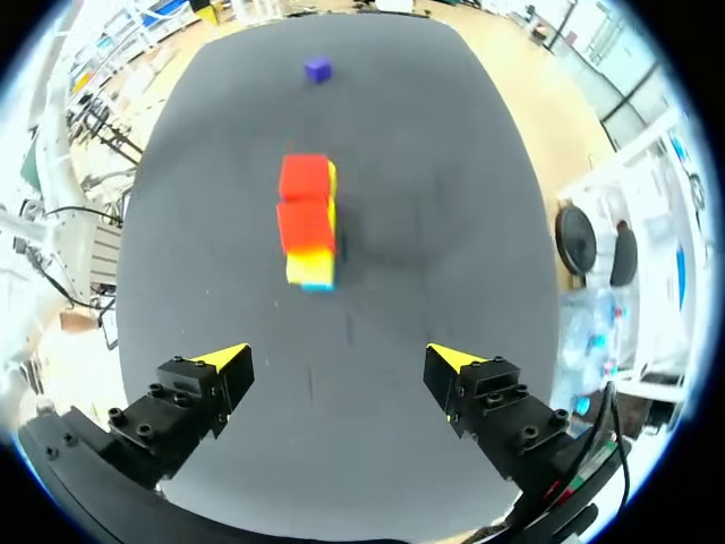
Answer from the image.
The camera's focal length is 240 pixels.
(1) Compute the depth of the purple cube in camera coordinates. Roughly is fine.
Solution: 27 cm.
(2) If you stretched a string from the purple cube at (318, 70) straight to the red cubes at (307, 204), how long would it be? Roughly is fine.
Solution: 29 cm.
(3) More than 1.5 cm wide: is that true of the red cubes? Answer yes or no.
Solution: Yes.
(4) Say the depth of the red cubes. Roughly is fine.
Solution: 14 cm.
